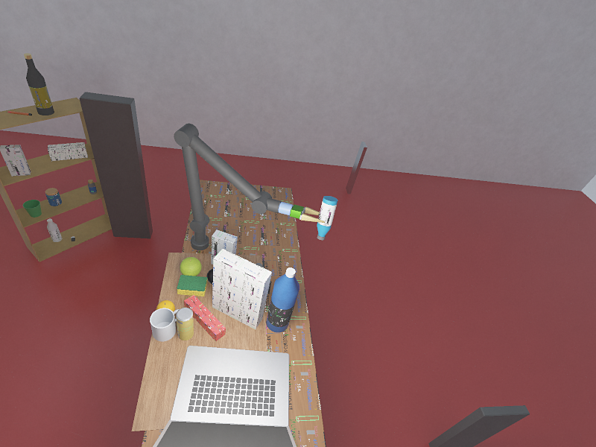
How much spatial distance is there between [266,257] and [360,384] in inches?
42.18

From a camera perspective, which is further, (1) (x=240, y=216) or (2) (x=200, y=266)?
(1) (x=240, y=216)

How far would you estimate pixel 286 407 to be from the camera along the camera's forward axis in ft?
3.565

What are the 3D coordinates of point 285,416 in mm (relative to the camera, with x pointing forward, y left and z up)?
(1068, 39, -604)

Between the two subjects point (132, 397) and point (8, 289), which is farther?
point (8, 289)

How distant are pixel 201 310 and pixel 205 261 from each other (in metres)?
0.274

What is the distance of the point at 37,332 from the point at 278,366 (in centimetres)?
158.3

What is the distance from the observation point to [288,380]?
1152 mm

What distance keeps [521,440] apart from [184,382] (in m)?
2.012

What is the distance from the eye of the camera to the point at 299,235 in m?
2.886

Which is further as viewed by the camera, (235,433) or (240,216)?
(240,216)

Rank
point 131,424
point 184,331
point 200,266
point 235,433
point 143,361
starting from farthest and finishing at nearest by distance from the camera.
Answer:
point 143,361 > point 131,424 > point 200,266 > point 184,331 > point 235,433

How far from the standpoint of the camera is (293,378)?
1173mm

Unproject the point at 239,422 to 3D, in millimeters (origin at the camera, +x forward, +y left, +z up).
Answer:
(1031, 177, -603)

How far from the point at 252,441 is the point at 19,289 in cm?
198.1

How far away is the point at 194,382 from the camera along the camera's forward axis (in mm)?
1091

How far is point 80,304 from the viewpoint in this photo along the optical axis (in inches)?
82.08

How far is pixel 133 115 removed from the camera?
1936mm

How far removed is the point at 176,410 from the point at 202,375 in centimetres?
12.3

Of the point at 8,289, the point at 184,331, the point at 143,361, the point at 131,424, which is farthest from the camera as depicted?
the point at 8,289

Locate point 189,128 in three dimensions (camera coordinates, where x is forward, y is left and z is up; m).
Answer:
(1.175, 0.374, 0.327)

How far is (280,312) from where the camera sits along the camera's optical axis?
1.200m

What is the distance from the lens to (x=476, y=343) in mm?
2410
